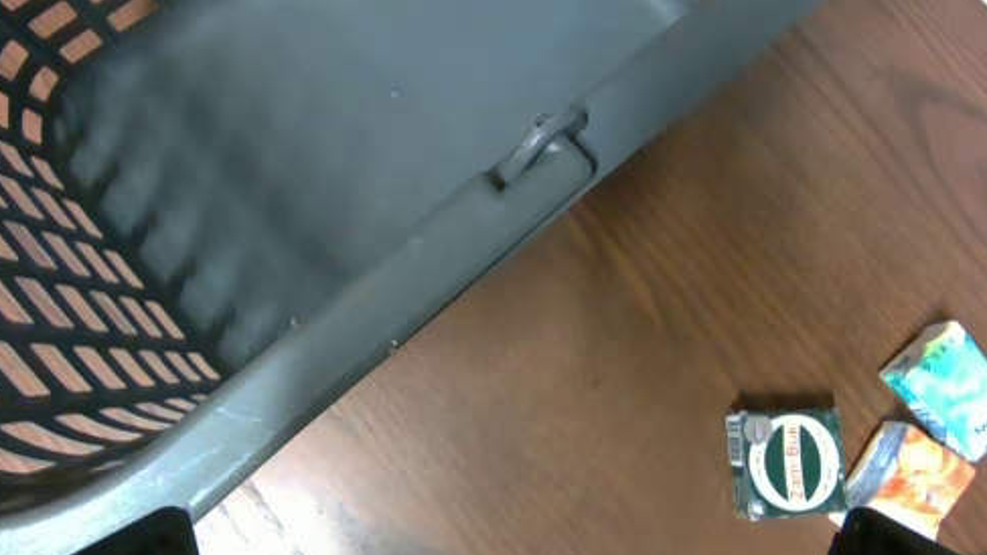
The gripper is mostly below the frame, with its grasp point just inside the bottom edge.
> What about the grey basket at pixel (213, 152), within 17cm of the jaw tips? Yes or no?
no
